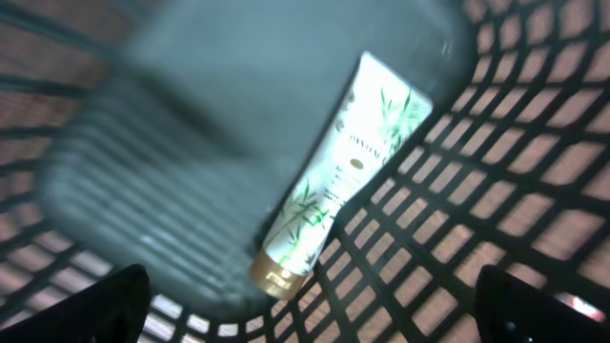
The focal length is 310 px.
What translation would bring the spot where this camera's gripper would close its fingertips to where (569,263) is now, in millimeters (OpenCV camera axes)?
(117, 7, 40)

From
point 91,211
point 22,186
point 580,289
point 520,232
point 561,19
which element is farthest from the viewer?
point 91,211

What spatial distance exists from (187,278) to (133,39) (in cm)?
20.9

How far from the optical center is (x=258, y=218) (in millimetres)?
289

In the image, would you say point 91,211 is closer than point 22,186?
No

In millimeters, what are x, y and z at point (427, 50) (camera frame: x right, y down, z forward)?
(108, -110, 275)

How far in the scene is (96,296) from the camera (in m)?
0.074

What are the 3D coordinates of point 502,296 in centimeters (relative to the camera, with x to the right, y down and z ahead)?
(4.8, 3.1, 7.6)

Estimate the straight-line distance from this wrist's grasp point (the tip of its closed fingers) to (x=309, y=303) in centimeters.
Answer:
18.2

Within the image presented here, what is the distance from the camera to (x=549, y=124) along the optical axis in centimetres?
18.5

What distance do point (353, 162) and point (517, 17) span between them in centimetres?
15.9

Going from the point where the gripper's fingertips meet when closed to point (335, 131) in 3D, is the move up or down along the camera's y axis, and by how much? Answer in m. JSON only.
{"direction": "up", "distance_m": 0.068}

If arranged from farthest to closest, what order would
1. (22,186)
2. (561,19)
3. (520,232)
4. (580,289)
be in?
1. (22,186)
2. (561,19)
3. (520,232)
4. (580,289)

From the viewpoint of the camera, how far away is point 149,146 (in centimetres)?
25.9

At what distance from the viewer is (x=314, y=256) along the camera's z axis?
0.842 ft

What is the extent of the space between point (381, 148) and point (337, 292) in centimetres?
12.3

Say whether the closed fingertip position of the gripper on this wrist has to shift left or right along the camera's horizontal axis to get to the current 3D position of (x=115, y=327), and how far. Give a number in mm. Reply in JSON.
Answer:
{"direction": "left", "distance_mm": 51}

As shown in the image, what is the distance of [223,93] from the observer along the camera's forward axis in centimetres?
25.8

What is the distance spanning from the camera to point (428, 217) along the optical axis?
0.219 metres

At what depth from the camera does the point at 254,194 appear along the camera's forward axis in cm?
28.3

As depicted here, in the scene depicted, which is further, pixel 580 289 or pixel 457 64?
pixel 457 64

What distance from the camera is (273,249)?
254mm

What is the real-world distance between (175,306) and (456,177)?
0.257m

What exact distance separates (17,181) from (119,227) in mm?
78

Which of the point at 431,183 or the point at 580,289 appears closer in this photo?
the point at 580,289

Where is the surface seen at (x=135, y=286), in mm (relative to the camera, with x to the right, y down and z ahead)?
(-50, 33, 89)

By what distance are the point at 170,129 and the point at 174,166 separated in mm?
32
